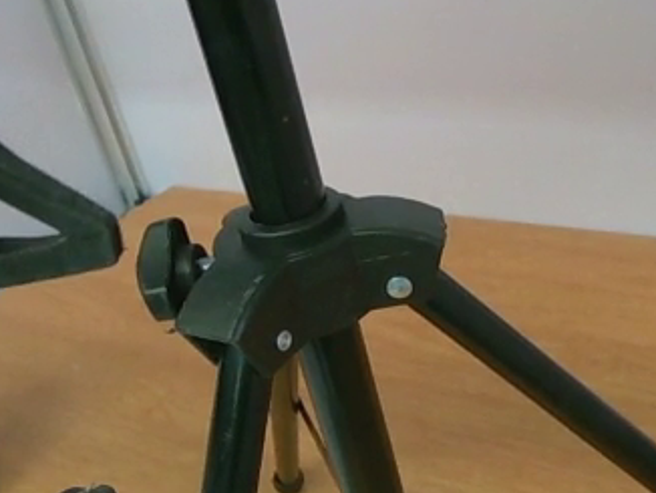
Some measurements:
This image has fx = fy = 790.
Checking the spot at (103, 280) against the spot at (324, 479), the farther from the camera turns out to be the spot at (103, 280).
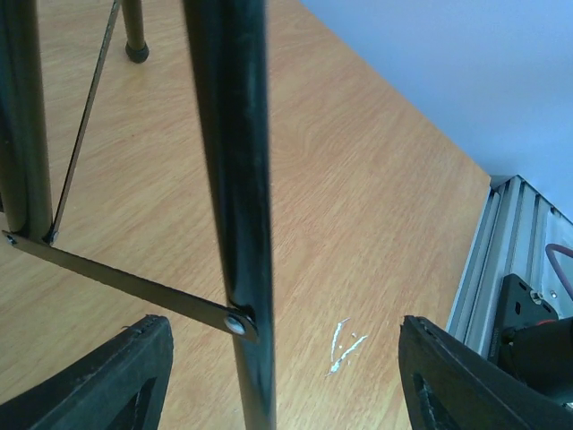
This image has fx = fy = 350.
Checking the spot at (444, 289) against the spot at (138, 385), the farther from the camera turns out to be the spot at (444, 289).
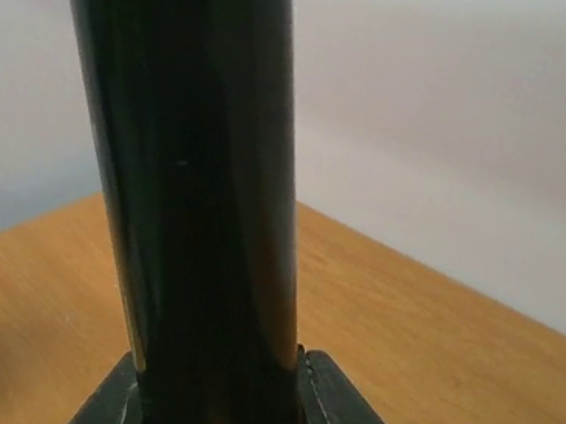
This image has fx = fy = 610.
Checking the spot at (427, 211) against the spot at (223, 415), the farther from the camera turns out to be the spot at (427, 211).
